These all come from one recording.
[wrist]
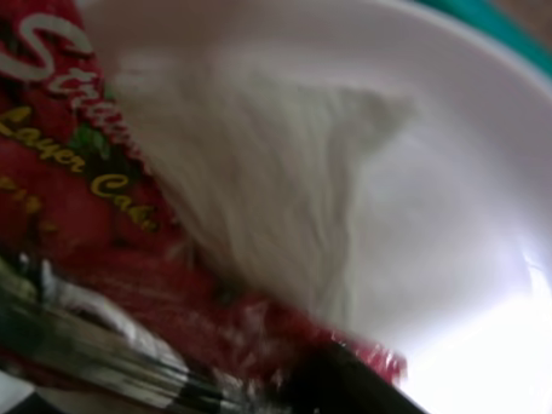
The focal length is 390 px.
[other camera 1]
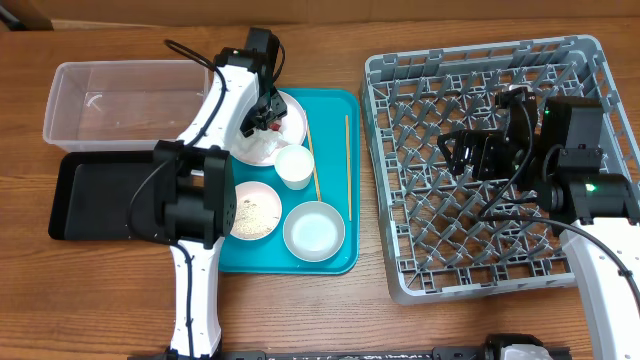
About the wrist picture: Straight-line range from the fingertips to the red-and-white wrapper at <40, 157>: 62 mm.
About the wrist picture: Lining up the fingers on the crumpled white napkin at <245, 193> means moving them 6 mm to the right and 37 mm up.
